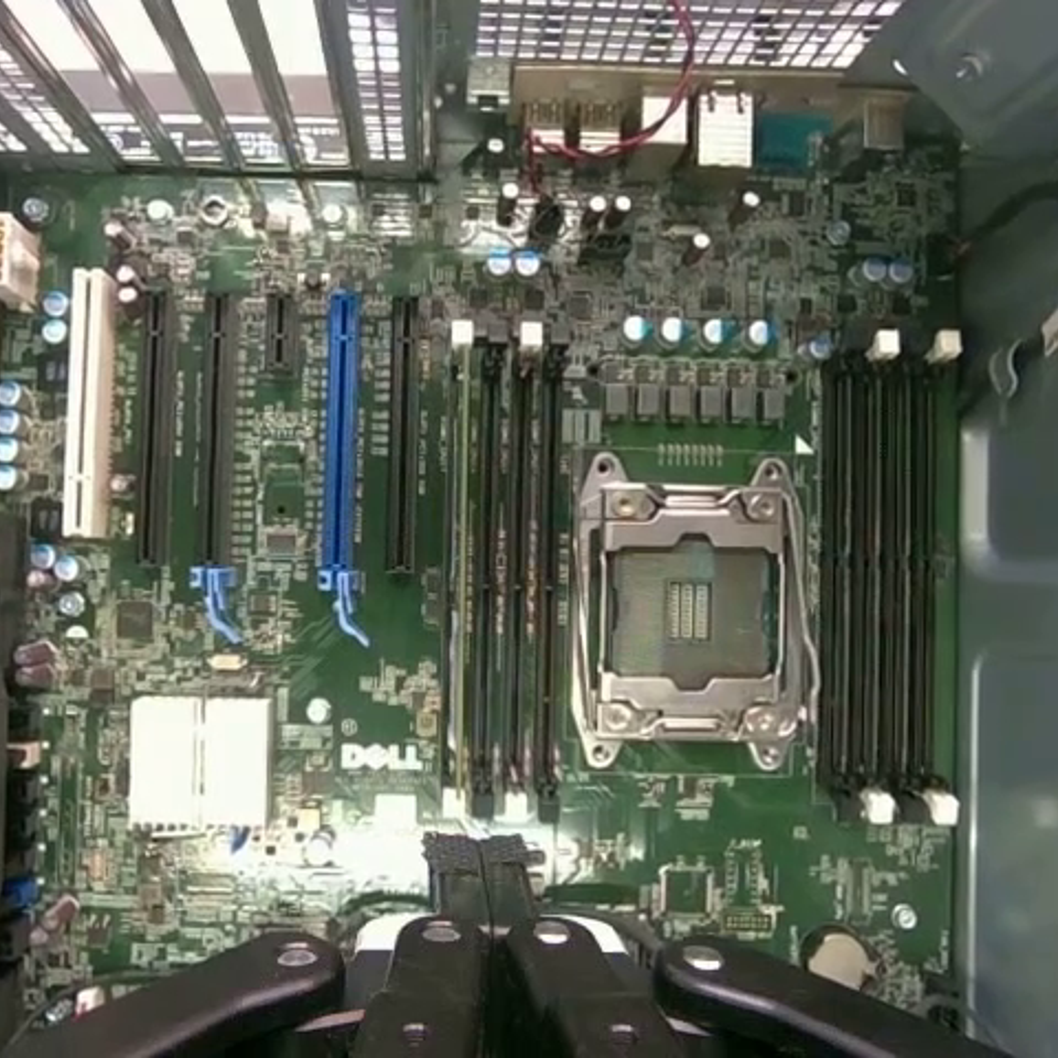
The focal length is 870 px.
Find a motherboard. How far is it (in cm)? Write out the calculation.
Location: (477, 505)
Edges: (33, 566), (952, 574)
Size in pixels = sqrt((952 - 33)^2 + (574 - 566)^2) = 919 px
True size: about 30.7 cm
Depth = focal length * true size / size in pixels = 870 * 30.7 / 919 = 29.1 cm
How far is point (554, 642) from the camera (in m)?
0.290
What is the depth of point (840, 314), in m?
0.295
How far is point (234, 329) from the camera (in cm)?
28.8
